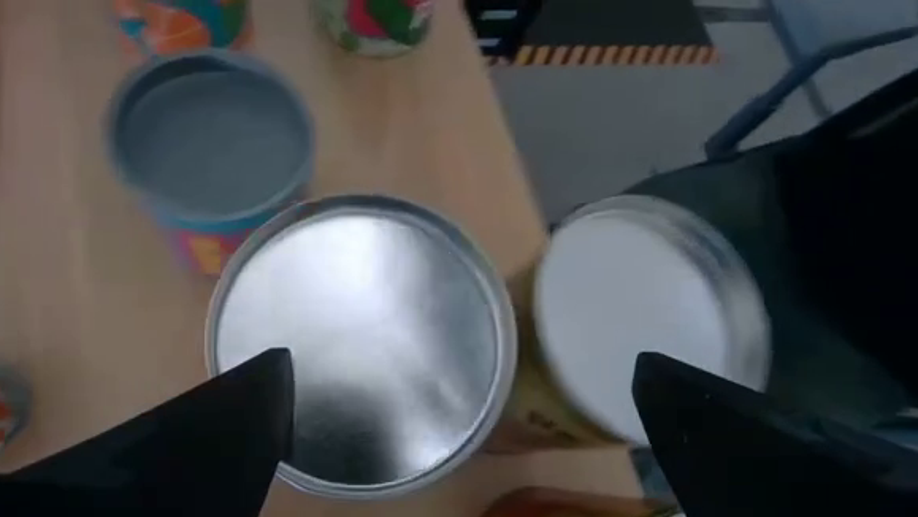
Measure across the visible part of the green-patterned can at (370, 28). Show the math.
Physical size: about 4.9 cm
Edge pixels: (325, 28), (427, 28)
Size in the image = 427 - 325 = 102 px
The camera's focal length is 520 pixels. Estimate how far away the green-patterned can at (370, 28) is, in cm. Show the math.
Distance from the camera = focal length * physical size / size in the image = 520 * 4.9 / 102 = 25.0 cm
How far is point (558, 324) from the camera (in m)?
0.130
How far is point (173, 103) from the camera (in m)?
0.168
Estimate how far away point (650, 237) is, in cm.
15.1
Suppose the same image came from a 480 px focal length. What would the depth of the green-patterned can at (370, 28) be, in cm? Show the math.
Distance from the camera = focal length * physical size / size in the image = 480 * 4.9 / 102 = 23.1 cm
